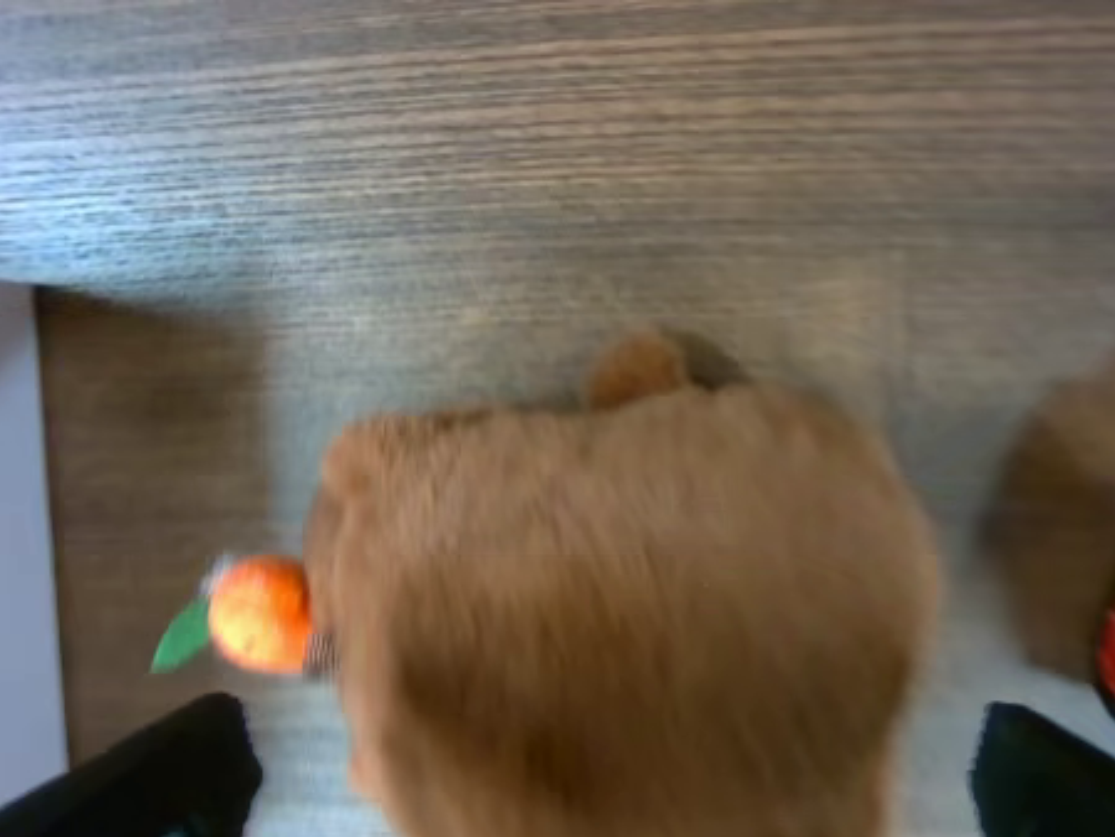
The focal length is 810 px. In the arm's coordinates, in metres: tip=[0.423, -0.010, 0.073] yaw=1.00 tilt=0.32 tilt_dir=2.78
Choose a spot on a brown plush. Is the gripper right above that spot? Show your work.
Brown plush: pixel (533, 598)
Spot straight below the gripper: (622, 667)
Error right in the image ≈ -0.013 m
Error up in the image ≈ 0.009 m
Image right, in the arm's axes = (cos(yaw), sin(yaw)) = (cos(1.00), sin(1.00)) = (0.540, 0.841)
Image up, in the arm's axes = (-sin(yaw), cos(yaw)) = (-0.841, 0.540)
Move = error right · image right + error up · image up = -0.013 · (0.540, 0.841) + 0.009 · (-0.841, 0.540) = (-0.015, -0.006) m
New position = tip + move = (0.423, -0.010) + (-0.015, -0.006) = (0.408, -0.016) m
Length of the move = √((-0.015)² + (-0.006)²) = 0.016 m
Lined up (within 0.02 m)? 0.016 < 0.02, so yes
